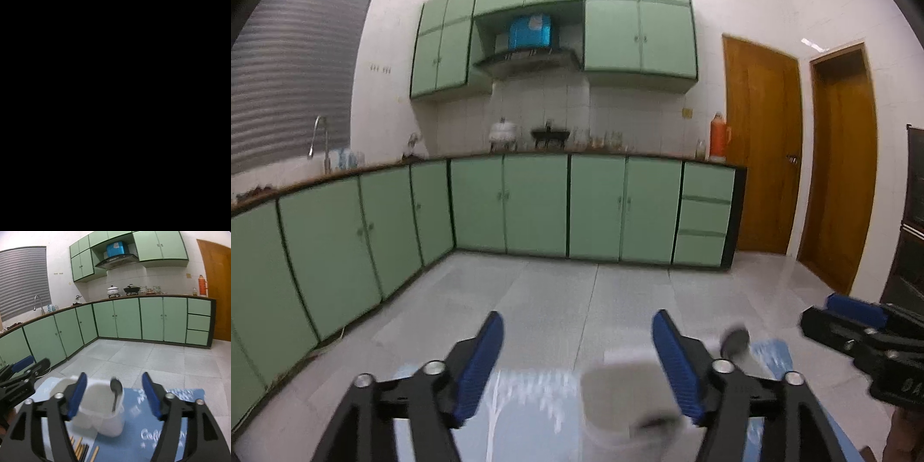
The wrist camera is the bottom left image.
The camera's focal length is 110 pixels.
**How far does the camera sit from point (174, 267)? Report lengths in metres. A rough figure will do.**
Approx. 1.4 m.

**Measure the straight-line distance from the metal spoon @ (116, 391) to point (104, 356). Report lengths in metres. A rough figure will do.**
Approx. 1.5 m.

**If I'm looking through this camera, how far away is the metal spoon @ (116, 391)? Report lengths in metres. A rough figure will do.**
Approx. 0.2 m.

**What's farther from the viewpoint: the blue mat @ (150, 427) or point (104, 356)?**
Point (104, 356).

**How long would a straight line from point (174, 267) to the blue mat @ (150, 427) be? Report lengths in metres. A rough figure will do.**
Approx. 2.3 m.

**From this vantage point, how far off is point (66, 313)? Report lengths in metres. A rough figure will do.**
Approx. 1.5 m.

